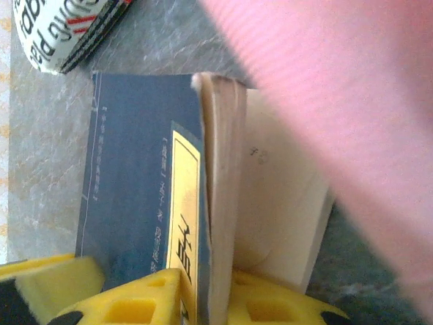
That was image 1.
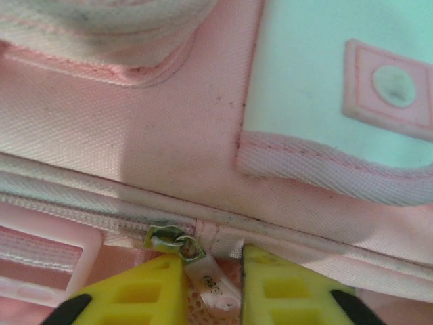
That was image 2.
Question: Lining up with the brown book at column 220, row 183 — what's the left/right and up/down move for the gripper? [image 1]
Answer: Right by 4 mm / up by 43 mm.

